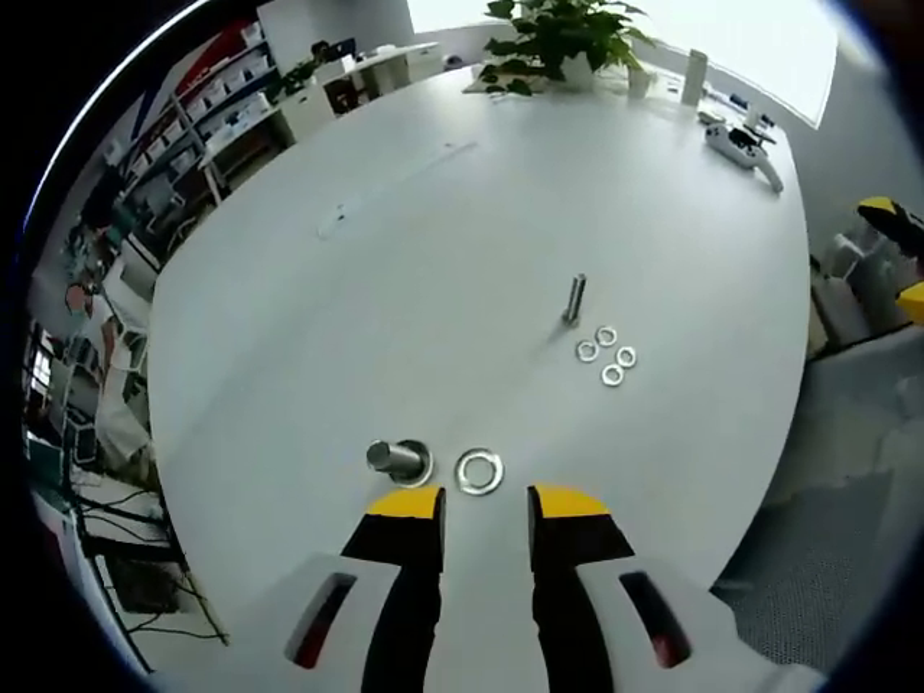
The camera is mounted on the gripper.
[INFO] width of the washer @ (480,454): 0.034m.
